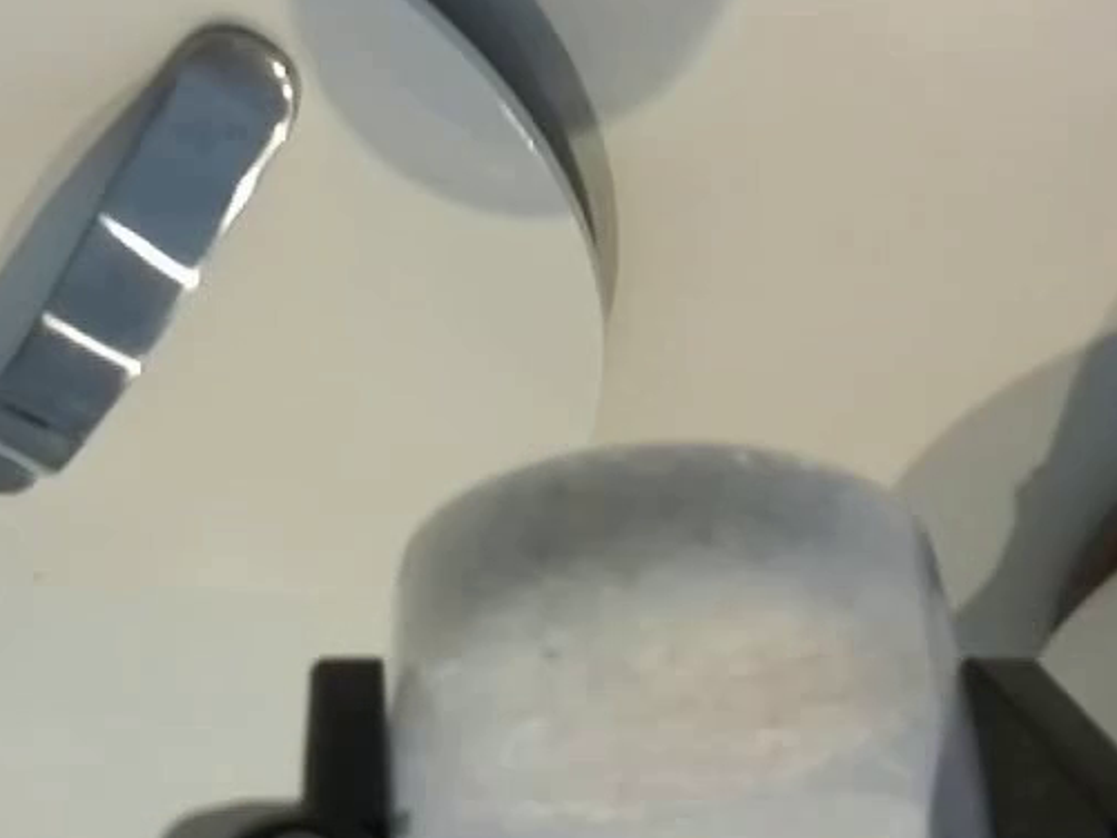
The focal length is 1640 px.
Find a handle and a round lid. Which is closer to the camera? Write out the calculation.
Handle: at (221, 96), depth ≈ 27.0 cm
Round lid: at (52, 230), depth ≈ 30.9 cm
Depths: 27.0 < 30.9
Closer: handle
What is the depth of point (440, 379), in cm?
32.4
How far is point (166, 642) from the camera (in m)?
0.466
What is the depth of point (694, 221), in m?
0.296
